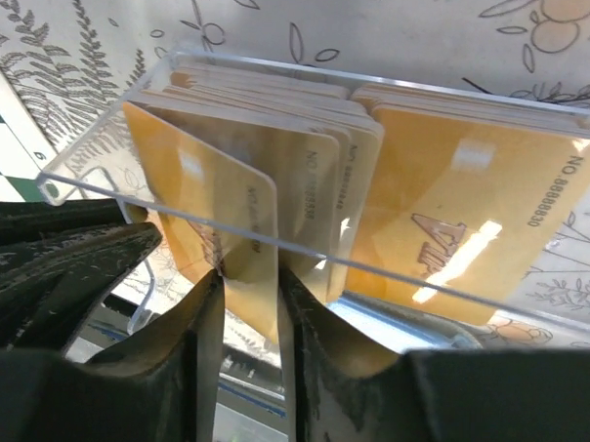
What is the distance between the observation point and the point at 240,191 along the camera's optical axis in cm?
11.0

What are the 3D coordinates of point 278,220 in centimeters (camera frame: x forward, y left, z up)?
(12.1, 0.5, 0.0)

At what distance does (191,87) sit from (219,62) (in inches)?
0.73

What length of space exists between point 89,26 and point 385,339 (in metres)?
0.176

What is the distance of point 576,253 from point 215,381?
0.120 meters

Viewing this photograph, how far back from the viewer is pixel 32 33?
0.469 feet

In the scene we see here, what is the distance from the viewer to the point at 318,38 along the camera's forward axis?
0.114m

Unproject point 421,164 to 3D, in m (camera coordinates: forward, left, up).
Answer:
(0.118, -0.034, 0.015)

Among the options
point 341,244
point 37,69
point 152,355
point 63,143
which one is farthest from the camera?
point 63,143

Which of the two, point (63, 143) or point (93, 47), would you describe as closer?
point (93, 47)

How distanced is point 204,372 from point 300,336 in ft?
0.085

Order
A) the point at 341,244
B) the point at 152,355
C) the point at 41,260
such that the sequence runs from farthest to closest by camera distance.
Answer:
the point at 341,244 → the point at 41,260 → the point at 152,355

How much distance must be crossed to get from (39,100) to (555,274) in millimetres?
208

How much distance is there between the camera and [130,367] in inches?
2.54

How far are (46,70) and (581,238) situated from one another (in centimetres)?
19.5

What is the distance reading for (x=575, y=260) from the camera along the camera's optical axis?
144 mm

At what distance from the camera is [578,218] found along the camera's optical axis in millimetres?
131

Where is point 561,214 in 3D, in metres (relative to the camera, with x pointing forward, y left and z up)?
(0.117, -0.069, 0.002)

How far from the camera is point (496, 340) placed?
192mm

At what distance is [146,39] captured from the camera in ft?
0.428

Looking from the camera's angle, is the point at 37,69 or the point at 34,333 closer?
the point at 34,333

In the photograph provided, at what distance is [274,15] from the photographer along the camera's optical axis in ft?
0.371

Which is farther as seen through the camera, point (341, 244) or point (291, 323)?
point (341, 244)
